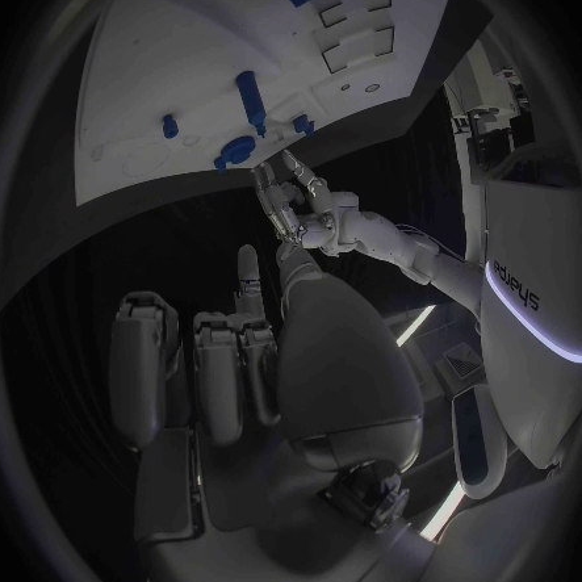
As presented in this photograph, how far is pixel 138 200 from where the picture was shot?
235mm

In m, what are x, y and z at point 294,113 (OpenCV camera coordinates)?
(0.008, -0.226, 0.227)

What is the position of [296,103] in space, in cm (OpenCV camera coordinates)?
(0.9, -21.6, 19.9)

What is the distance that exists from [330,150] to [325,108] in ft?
1.079

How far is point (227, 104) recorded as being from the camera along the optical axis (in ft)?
0.456

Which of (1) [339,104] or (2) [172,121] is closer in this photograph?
(2) [172,121]

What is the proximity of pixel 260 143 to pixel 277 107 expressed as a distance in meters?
0.110

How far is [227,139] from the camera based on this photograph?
0.749ft

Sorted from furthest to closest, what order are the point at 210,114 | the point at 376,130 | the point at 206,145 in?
the point at 376,130 → the point at 206,145 → the point at 210,114

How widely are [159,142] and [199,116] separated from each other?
0.201ft

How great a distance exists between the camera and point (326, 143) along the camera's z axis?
44.5 cm

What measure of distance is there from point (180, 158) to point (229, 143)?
0.081 meters

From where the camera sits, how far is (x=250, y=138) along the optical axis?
251 millimetres

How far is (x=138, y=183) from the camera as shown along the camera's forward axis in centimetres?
19.1

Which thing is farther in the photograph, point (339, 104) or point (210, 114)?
point (339, 104)

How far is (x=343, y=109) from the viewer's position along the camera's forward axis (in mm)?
255

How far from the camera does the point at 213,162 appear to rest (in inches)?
10.97

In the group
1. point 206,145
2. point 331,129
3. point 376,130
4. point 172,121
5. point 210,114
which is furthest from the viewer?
point 376,130

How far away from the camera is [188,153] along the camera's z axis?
205mm

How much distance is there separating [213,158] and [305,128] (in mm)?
165

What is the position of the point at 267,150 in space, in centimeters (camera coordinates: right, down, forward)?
(-5.1, -25.1, 34.3)

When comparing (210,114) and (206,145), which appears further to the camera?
(206,145)

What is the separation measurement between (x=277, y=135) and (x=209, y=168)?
0.470 feet
